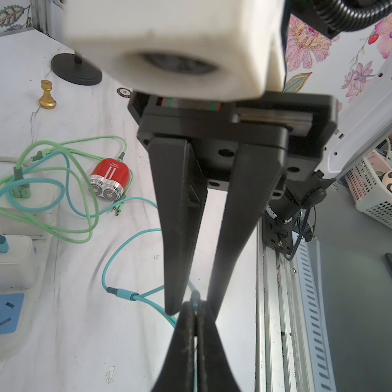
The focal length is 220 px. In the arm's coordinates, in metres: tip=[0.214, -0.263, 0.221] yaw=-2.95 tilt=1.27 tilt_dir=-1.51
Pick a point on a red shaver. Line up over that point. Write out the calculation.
Red shaver: at (109, 181)
Where the gripper would land: (123, 379)
Offset right in the picture ≈ -0.078 m
Offset up in the picture ≈ 0.222 m
Picture right, in the arm's axes = (cos(yaw), sin(yaw)) = (cos(-2.95), sin(-2.95)) = (-0.982, -0.190)
Picture up, in the arm's axes = (-sin(yaw), cos(yaw)) = (0.190, -0.982)
Move = offset right · picture right + offset up · picture up = -0.078 · (-0.982, -0.190) + 0.222 · (0.190, -0.982) = (0.119, -0.203) m
Goal = tip + move = (0.214, -0.263) + (0.119, -0.203) = (0.333, -0.466) m
Length of the move = √(0.119² + (-0.203)²) = 0.235 m
Lined up to begin with (within 0.02 m)? 0.235 ≥ 0.02, so no
